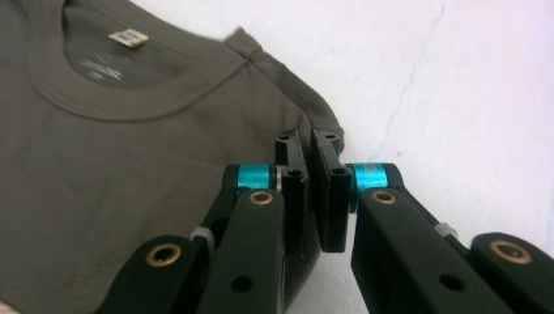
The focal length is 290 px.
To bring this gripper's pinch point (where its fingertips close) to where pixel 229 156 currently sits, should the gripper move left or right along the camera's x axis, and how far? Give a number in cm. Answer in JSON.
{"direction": "left", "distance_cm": 3.0}

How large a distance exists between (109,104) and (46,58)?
2.09 inches

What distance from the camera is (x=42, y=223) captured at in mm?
112

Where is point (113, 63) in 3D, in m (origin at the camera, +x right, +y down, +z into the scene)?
(-0.089, -0.050, 0.153)

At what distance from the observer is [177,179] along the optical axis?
120mm

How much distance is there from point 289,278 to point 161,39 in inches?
5.64

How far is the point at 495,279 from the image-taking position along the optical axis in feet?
0.17

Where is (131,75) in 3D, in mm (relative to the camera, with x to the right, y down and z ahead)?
(-76, -43, 148)

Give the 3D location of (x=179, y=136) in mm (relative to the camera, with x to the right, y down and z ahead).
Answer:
(-44, -9, 130)

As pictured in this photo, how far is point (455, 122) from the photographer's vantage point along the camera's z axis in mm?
134

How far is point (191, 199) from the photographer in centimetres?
11.5

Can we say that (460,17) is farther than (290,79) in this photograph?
Yes

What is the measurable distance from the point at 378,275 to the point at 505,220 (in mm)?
84

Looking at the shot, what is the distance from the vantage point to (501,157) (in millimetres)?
125

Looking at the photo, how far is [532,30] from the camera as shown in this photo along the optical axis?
16.4 centimetres

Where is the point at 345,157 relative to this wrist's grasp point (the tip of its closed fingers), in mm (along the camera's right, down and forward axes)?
(21, -6, 12)

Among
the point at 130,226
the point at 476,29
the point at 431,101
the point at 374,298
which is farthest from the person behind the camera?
the point at 476,29

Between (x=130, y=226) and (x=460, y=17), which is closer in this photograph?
(x=130, y=226)

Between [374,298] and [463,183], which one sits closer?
[374,298]

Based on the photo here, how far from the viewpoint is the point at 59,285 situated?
101 millimetres

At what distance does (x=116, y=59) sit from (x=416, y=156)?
0.528 ft

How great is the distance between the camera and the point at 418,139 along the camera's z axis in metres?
0.13

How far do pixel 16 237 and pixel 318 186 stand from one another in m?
0.12

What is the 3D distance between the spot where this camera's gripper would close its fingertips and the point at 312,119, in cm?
2.6

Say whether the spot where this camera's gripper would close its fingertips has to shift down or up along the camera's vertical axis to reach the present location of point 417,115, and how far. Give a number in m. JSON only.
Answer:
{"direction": "up", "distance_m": 0.026}

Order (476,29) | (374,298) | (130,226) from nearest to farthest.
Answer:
1. (374,298)
2. (130,226)
3. (476,29)
